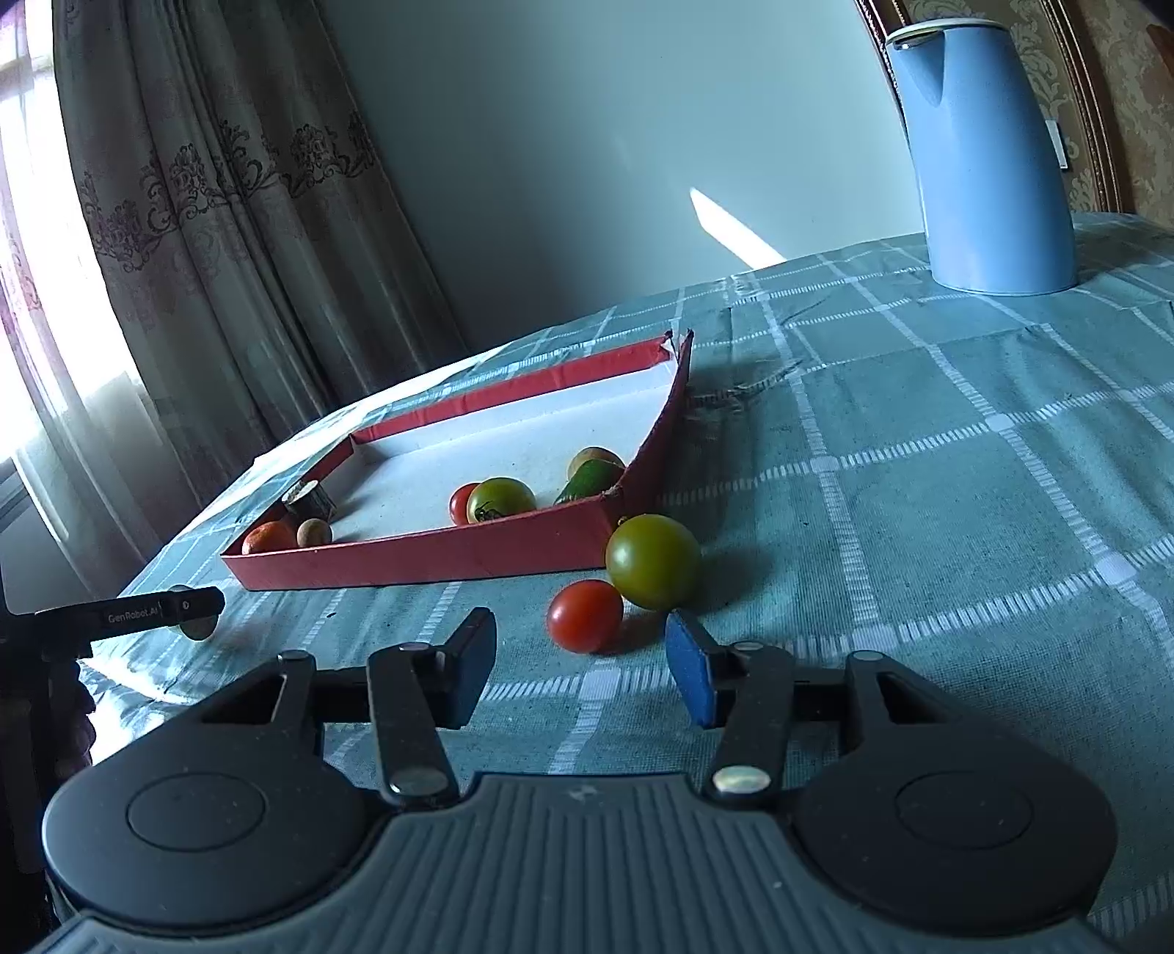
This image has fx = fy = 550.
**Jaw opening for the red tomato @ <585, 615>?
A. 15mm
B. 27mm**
B. 27mm

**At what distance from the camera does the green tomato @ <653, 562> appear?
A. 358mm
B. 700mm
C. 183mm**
C. 183mm

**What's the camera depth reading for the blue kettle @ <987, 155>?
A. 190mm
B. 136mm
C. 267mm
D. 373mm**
C. 267mm

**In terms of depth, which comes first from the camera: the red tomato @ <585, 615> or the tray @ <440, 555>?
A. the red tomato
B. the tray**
A. the red tomato

